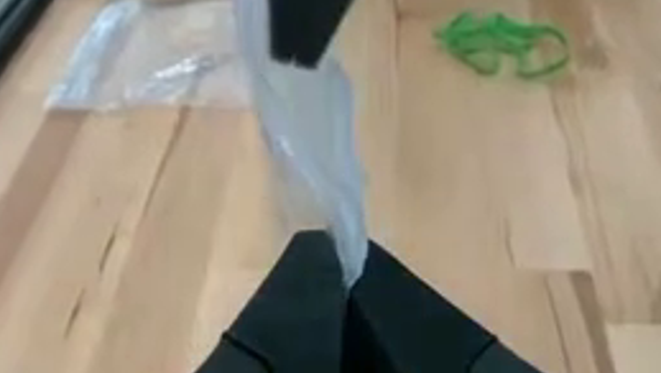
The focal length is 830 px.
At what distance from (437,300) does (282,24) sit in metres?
0.062

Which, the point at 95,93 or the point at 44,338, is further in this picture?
the point at 95,93

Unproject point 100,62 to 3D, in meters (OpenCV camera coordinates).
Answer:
(-0.157, -0.084, 0.551)

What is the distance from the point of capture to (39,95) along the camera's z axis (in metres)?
0.525

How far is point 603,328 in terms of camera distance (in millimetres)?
358

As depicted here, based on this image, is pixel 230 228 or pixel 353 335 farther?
pixel 230 228

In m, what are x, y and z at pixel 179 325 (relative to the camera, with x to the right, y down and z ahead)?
(-0.068, 0.062, 0.372)

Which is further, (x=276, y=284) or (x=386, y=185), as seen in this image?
(x=386, y=185)

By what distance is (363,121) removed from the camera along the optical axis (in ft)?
1.577

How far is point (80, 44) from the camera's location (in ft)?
1.876

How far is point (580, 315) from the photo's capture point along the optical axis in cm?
36.4

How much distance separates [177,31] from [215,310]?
0.872 feet

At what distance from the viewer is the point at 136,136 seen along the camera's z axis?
1.585ft

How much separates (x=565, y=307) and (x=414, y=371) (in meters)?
0.313

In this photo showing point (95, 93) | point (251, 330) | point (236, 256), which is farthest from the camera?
point (95, 93)

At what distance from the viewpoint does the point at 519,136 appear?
1.506ft

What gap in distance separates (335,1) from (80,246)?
0.318 m

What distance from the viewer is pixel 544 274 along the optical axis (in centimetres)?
38.3

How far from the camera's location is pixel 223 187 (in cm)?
44.2

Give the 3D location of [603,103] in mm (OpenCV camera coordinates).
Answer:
(153, -47, 478)

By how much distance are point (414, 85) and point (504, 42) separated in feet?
0.236

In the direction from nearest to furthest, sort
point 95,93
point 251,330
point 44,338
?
1. point 251,330
2. point 44,338
3. point 95,93

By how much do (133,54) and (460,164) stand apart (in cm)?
24.5
